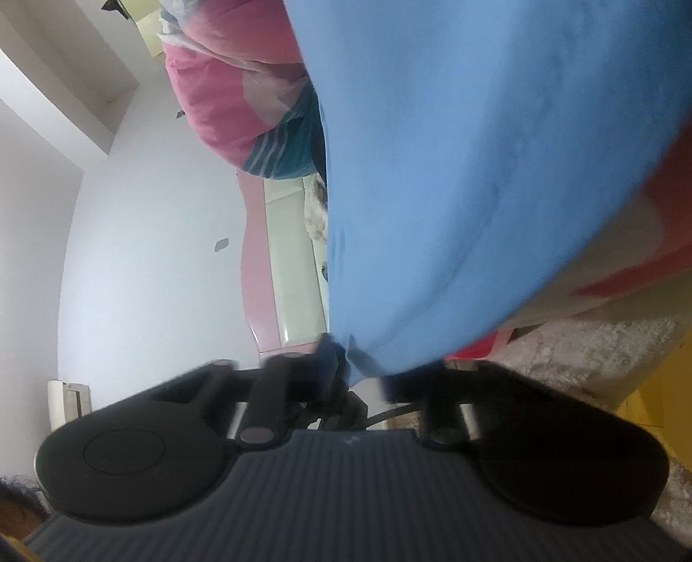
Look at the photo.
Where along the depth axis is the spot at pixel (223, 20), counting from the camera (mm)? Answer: Roughly 371 millimeters from the viewpoint.
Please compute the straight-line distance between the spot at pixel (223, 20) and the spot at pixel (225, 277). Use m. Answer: About 1.222 meters, straight-line.
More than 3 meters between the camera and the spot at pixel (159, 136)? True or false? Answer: false
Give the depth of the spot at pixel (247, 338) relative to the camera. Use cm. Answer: Estimated at 134.6 centimeters.
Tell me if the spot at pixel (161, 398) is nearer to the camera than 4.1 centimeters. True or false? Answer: false
